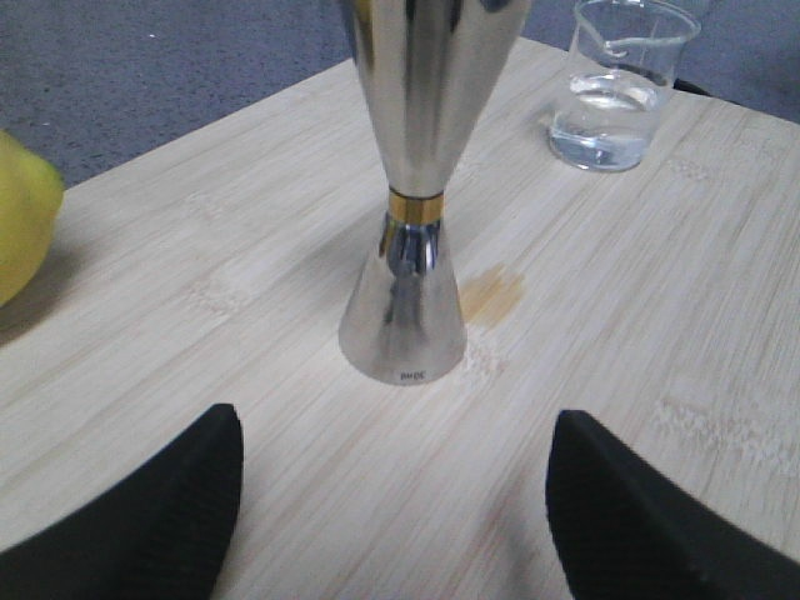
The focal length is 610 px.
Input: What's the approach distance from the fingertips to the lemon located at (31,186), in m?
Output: 0.074 m
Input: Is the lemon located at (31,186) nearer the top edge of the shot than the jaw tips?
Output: yes
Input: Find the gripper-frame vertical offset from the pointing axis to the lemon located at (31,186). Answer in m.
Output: 0.034 m up
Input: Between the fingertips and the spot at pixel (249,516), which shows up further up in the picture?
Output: the fingertips
